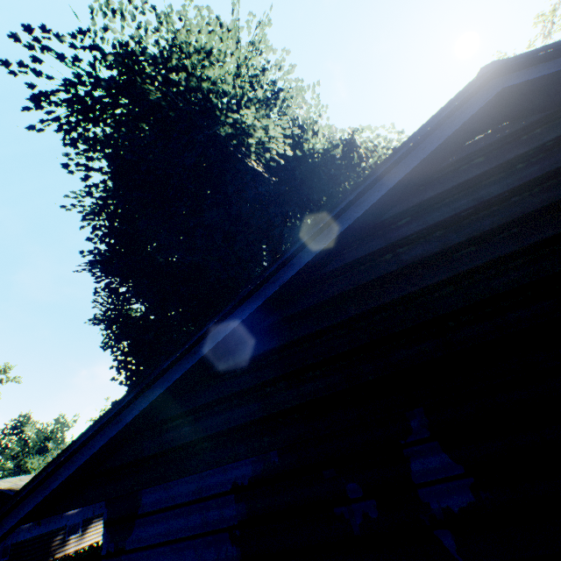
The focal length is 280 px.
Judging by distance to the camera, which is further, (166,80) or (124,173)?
(124,173)

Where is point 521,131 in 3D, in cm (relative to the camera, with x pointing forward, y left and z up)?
(265, -228, 140)

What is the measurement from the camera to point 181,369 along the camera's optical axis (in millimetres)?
2619

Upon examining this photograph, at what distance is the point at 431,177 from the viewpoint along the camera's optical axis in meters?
2.86

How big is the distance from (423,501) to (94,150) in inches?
705

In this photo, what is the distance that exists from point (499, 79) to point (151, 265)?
1844 centimetres

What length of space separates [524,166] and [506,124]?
533 millimetres

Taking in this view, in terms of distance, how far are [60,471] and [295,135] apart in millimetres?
15078

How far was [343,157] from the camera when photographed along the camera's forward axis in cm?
1603

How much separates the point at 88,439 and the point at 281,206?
14312mm

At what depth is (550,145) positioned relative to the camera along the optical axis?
8.19 ft

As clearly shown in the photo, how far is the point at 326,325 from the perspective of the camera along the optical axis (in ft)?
8.98

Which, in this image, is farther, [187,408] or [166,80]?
[166,80]

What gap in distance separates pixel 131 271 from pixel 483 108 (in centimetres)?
1843

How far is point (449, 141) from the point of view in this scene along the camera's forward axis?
2.43 metres

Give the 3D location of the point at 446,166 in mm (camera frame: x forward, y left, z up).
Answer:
(2836, -1679, 1157)

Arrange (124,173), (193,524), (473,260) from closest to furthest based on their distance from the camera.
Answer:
1. (473,260)
2. (193,524)
3. (124,173)

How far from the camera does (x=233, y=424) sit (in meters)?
2.76

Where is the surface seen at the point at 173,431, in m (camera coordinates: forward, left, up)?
(3.01, 1.15, -1.62)

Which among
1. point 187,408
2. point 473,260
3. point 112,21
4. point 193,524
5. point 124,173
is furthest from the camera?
point 112,21

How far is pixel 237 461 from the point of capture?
2607 mm

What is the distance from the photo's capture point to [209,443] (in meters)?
2.79

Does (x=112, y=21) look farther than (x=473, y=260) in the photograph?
Yes
